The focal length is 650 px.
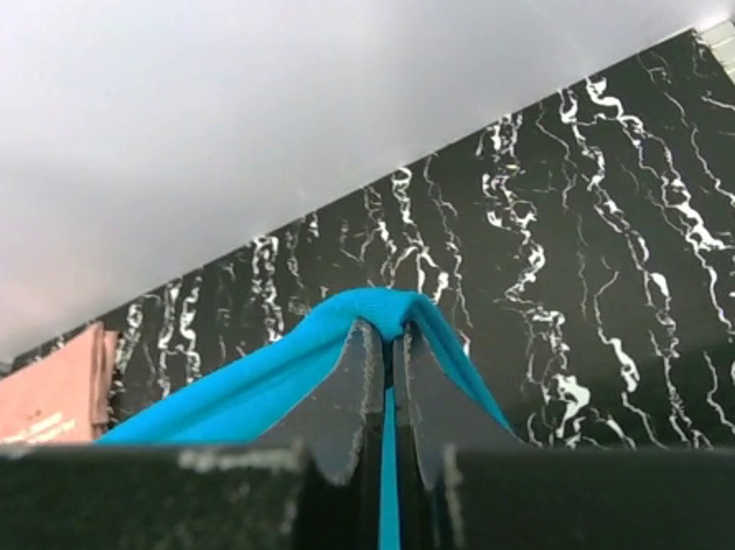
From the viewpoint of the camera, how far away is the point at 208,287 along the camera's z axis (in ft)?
2.979

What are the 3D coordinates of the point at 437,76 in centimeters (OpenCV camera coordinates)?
(7.8, -22.2, 71.1)

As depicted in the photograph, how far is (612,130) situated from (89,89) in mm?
553

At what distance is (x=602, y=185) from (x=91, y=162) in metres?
0.570

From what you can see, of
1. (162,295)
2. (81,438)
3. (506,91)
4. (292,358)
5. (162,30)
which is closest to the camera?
(292,358)

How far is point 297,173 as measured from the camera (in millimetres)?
809

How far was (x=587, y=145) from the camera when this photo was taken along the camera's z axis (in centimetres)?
69.2

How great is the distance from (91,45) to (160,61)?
65 millimetres

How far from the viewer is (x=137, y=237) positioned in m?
0.872

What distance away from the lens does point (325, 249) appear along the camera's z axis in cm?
82.5

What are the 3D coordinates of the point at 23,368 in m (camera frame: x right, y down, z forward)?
(-0.526, 0.142, 1.013)

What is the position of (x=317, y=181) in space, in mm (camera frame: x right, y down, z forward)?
(-64, -120, 828)

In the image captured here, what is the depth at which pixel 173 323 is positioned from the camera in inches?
35.90

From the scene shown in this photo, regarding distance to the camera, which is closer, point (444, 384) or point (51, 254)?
point (444, 384)

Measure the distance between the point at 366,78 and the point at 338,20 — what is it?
79mm

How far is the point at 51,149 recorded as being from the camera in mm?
725

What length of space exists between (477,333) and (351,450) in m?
0.595

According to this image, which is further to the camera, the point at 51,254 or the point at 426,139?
the point at 51,254

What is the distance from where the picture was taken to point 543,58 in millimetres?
706

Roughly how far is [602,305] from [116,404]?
652 millimetres

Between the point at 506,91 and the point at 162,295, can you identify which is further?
the point at 162,295

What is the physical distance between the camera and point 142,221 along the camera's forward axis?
33.25 inches

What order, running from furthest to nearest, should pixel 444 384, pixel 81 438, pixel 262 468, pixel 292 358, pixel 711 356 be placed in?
1. pixel 81 438
2. pixel 711 356
3. pixel 292 358
4. pixel 444 384
5. pixel 262 468
